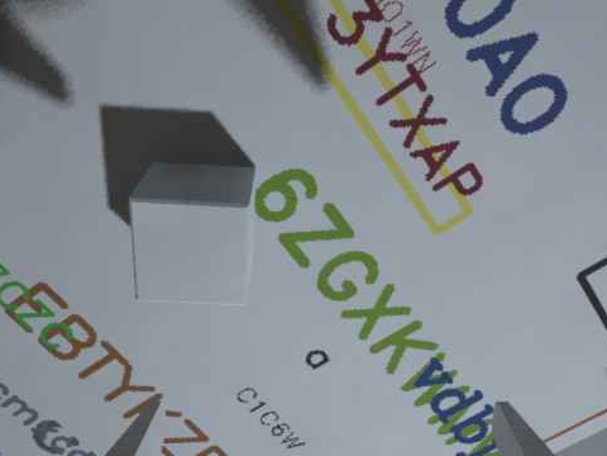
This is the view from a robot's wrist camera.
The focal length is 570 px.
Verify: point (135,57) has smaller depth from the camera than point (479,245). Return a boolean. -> true
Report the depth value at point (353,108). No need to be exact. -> approx. 21 cm
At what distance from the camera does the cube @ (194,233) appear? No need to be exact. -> approx. 19 cm
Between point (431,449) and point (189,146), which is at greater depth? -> point (431,449)
